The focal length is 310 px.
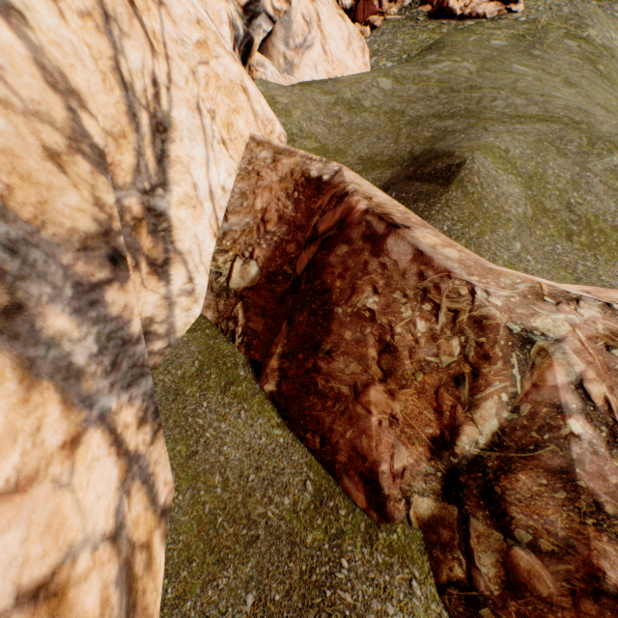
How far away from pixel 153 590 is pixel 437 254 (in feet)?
17.8

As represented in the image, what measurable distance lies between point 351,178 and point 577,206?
5.19 m

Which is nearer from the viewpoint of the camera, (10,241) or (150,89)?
(10,241)

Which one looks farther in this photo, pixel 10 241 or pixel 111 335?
pixel 111 335

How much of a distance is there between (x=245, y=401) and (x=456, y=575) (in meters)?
3.37

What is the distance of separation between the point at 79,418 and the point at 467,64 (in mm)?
20184

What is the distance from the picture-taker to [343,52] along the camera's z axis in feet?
63.5

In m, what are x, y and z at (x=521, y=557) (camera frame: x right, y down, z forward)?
(1.97, 2.30, 2.86)

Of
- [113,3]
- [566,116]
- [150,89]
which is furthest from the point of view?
[566,116]

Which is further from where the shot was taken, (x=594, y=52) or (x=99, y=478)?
(x=594, y=52)

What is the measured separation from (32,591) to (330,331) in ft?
12.3

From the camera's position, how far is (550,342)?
3.71 metres

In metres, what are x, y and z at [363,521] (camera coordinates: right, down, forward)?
(0.64, 2.49, 3.61)

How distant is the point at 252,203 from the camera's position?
780 centimetres

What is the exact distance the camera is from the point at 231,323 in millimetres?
6133

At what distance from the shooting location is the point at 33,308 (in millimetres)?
2758

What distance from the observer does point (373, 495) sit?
368cm

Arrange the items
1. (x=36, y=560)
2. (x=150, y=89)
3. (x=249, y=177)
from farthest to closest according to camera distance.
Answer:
1. (x=249, y=177)
2. (x=150, y=89)
3. (x=36, y=560)

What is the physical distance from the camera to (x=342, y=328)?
454 cm

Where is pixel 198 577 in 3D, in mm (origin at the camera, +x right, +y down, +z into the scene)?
(-1286, 3128, 3594)

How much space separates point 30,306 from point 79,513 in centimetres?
191

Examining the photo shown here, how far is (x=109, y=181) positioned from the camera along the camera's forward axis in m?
3.95

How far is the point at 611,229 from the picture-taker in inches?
259
